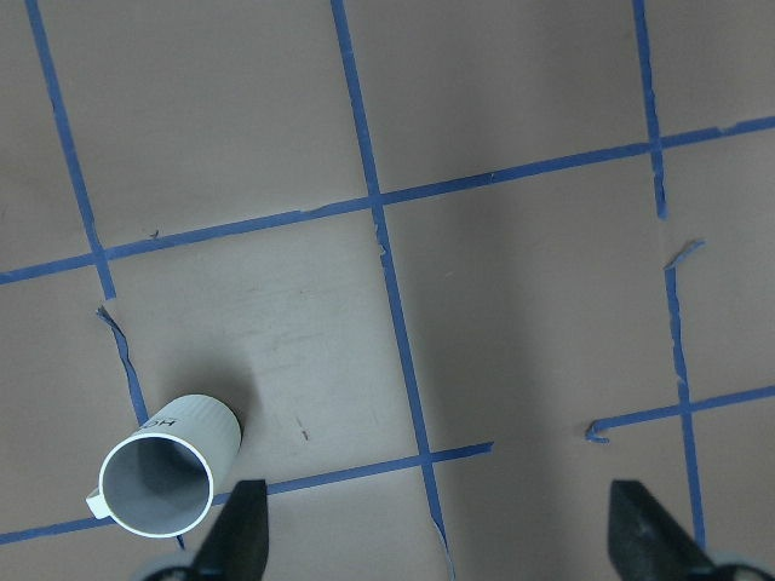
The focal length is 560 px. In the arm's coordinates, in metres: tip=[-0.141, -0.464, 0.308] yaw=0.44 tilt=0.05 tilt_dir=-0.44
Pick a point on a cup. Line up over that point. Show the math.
Cup: pixel (160, 478)
Where the gripper would land: (396, 302)
Error right in the image ≈ -0.202 m
Error up in the image ≈ -0.139 m
Image right, in the arm's axes = (cos(yaw), sin(yaw)) = (cos(0.44), sin(0.44)) = (0.905, 0.426)
Image up, in the arm's axes = (-sin(yaw), cos(yaw)) = (-0.426, 0.905)
Move = error right * image right + error up * image up = -0.202 * (0.905, 0.426) + (-0.139) * (-0.426, 0.905) = (-0.124, -0.212) m
New position = tip + move = (-0.141, -0.464) + (-0.124, -0.212) = (-0.265, -0.676) m
Distance to move = sqrt((-0.124)^2 + (-0.212)^2) = 0.246 m
Lined up before the move (within 0.02 m)? 0.246 >= 0.02, so no
